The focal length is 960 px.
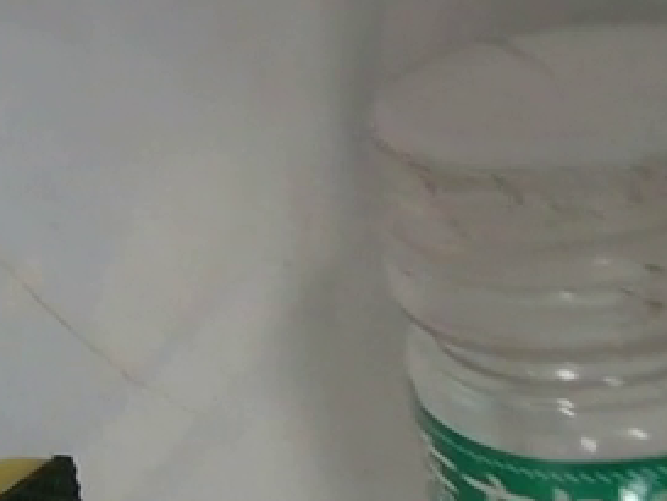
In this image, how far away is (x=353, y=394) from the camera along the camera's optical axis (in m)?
0.164

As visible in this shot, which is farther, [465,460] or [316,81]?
[316,81]

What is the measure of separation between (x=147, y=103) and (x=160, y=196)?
1.7cm

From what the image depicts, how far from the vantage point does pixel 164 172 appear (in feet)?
0.515

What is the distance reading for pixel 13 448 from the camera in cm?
22.0

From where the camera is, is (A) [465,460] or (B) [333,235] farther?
(B) [333,235]

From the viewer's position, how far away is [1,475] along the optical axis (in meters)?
0.091

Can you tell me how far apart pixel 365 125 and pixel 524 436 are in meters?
0.060

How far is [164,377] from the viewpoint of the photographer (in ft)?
0.602

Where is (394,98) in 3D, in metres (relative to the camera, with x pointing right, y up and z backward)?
(0.008, 0.020, -0.123)

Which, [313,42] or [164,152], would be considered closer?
[313,42]

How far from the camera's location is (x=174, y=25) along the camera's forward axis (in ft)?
0.463

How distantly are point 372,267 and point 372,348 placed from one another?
0.62 inches

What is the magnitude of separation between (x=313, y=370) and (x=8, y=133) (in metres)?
0.066

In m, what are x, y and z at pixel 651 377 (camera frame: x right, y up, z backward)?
(0.029, -0.011, -0.085)

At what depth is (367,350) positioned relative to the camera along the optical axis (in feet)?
0.514

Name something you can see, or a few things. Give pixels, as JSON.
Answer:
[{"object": "clear bottle", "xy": [580, 389]}]

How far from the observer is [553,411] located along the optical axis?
0.086 meters
